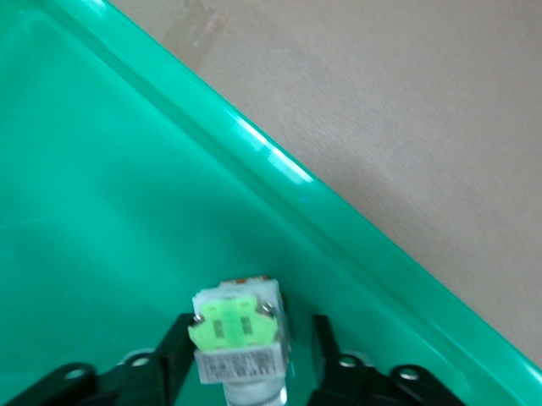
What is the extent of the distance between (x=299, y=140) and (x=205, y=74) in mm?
54

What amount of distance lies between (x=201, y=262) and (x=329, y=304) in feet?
0.21

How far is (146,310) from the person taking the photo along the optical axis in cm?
16.9

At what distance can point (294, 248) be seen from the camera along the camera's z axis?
0.505 ft

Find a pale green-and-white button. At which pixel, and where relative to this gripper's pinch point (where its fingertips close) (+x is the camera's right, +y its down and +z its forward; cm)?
[236, 332], offset (-0.4, -1.3, -3.7)

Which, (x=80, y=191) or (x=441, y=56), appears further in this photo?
(x=80, y=191)

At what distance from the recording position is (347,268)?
0.15 meters

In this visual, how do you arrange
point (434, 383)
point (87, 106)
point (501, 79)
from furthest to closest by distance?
point (87, 106)
point (501, 79)
point (434, 383)

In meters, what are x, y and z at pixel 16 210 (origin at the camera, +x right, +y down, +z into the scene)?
(-0.136, 0.002, 0.172)

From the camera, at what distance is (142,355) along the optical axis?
0.381 feet

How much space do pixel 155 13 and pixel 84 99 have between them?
0.05m

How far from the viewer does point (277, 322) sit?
12.8cm

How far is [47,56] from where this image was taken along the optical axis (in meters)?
0.16

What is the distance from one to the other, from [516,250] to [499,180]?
0.03 m

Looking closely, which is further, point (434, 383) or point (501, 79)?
point (501, 79)

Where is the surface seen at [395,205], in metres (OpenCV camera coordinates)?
(0.055, -0.001, 0.149)

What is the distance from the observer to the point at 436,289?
5.56 inches

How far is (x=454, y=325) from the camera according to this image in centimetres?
14.2
